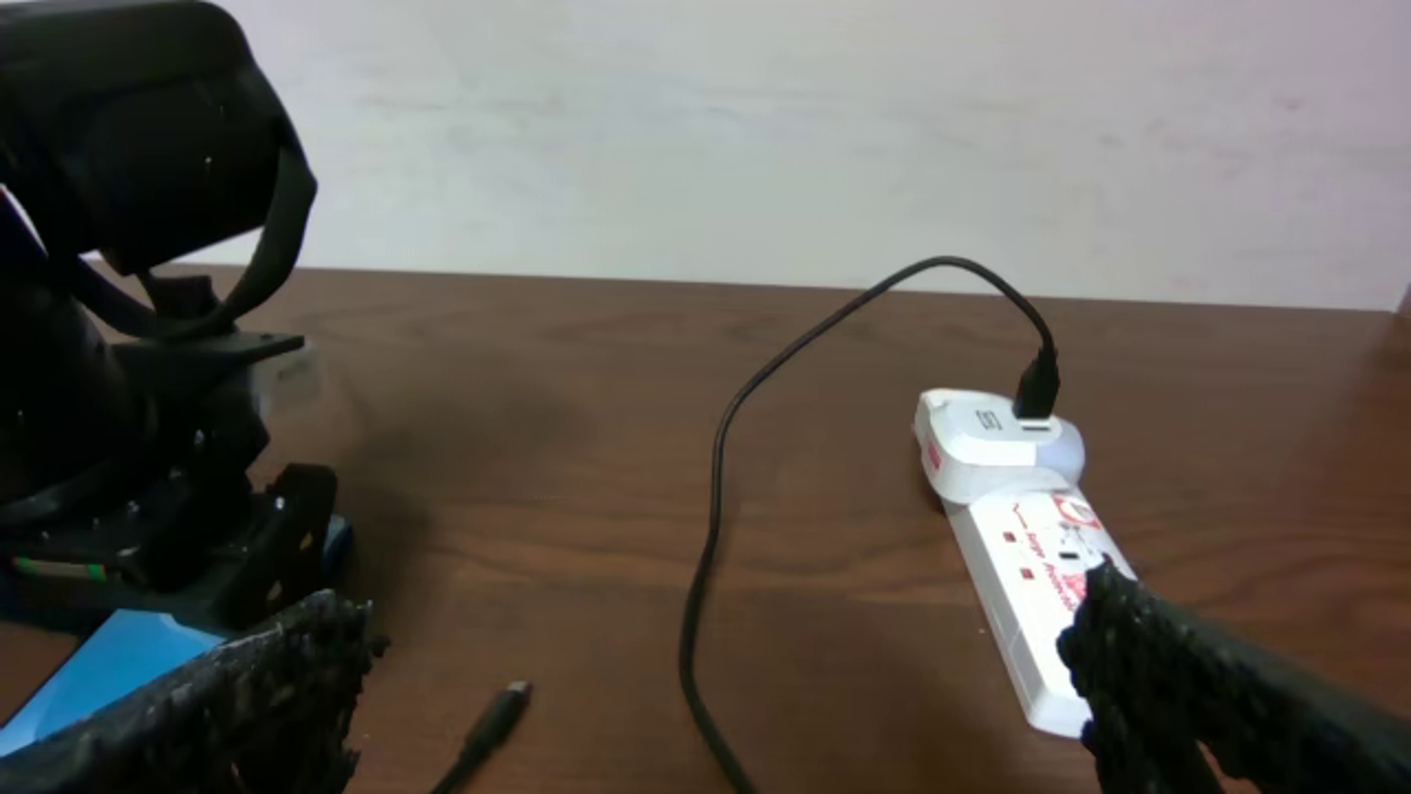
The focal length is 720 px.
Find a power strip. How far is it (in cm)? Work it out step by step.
Pixel: (1002, 464)
Edges: (973, 575), (1101, 523)
Size in the image = √((1101 - 973)² + (575 - 523)²) = 138 px
Physical size ≈ 6.1 cm
Depth = focal length · physical size / size in the image = 720 · 6.1 / 138 = 31.8 cm
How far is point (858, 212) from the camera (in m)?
0.580
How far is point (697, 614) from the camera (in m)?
0.306
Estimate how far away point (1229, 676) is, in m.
0.068
